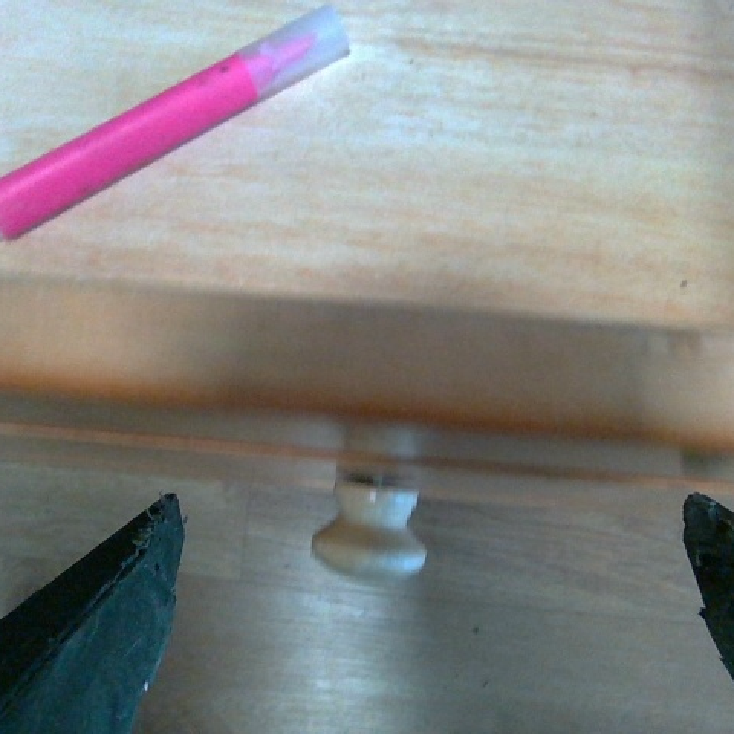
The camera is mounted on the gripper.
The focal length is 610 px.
Question: Left or right: which way must the jaws travel to line up with the pink marker? Tell me briefly.
Answer: I'm going with left.

Question: Relative to the claw's center line in the wrist camera, how far up or down is the pink marker in centimetres? Tell me briefly.
Answer: That's 4.4cm up, gripper frame.

